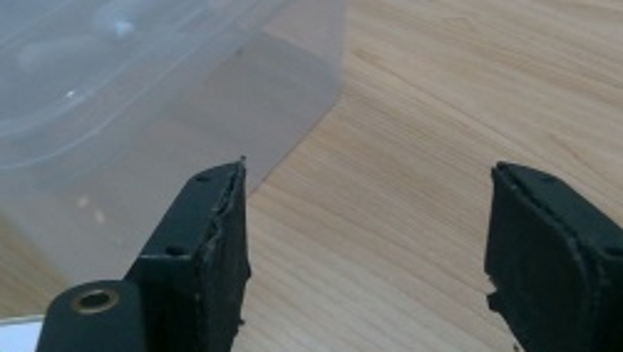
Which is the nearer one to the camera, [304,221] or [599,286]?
[599,286]

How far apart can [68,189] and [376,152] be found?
0.147m

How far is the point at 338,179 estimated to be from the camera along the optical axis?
25.9 cm

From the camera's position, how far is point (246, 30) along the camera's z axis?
7.24 inches

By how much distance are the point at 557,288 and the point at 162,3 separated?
12.9 cm

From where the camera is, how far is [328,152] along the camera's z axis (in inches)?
10.62

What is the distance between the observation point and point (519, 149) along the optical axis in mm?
267

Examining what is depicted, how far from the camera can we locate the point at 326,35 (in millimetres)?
248

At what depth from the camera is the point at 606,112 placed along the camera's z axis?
11.04 inches

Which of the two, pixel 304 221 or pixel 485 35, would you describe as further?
pixel 485 35

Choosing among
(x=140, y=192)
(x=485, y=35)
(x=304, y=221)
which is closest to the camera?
(x=140, y=192)

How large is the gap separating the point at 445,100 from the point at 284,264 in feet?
0.418

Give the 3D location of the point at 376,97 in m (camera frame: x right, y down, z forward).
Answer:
(0.035, -0.042, 0.292)

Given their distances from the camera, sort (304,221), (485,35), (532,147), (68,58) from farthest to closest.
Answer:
1. (485,35)
2. (532,147)
3. (304,221)
4. (68,58)

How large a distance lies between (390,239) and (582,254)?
0.166 m

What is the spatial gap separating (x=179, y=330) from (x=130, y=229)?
14.3 cm

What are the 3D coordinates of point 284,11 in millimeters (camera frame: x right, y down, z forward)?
(-11, -66, 214)

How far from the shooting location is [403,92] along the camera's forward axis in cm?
29.3

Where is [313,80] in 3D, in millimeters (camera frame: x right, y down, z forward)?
(1, -46, 260)

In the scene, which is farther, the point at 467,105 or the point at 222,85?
the point at 467,105

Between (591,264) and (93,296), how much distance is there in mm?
65

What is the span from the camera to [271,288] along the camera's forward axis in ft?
0.743

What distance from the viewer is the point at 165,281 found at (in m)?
0.071
